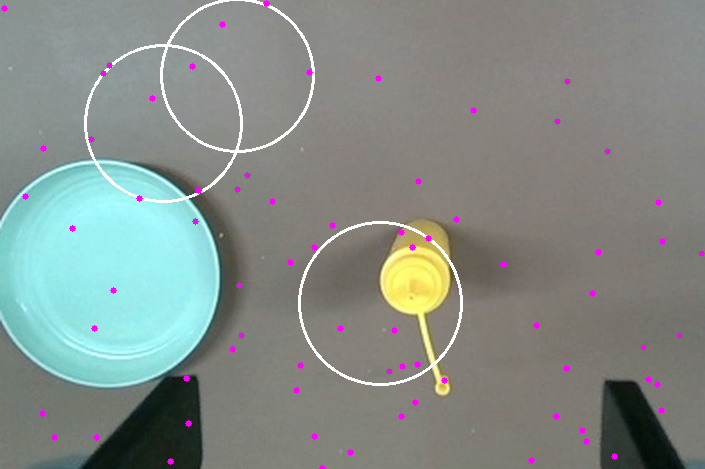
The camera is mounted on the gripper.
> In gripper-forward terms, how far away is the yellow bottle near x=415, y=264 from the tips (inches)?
11.5
